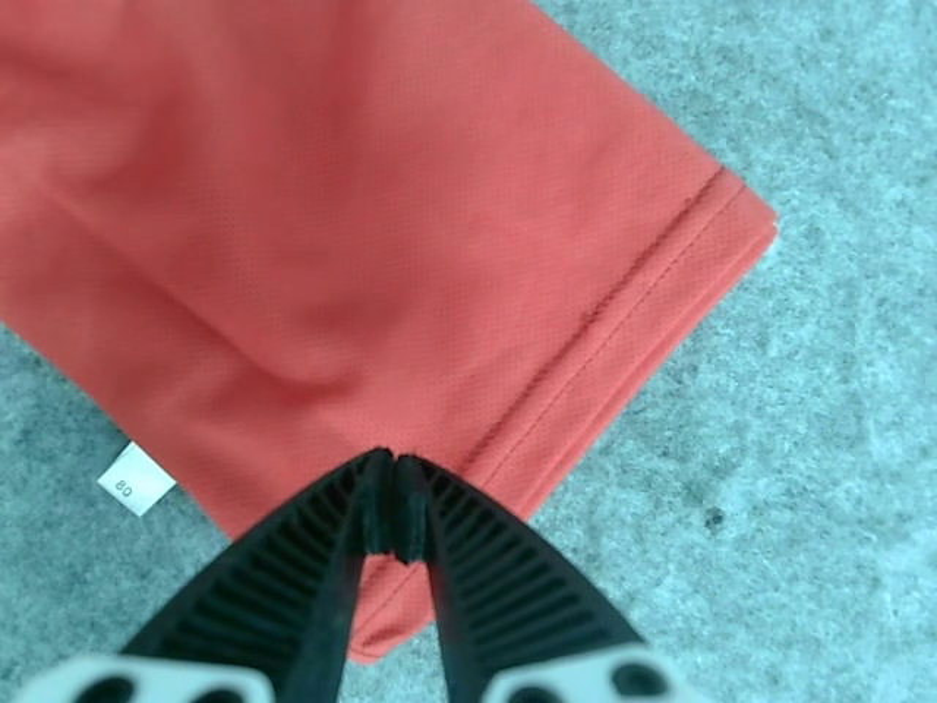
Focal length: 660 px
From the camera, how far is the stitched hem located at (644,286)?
About 168 mm
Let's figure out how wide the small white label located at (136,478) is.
About 15 mm
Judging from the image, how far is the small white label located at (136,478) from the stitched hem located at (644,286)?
About 138 mm
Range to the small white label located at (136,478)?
About 171 mm
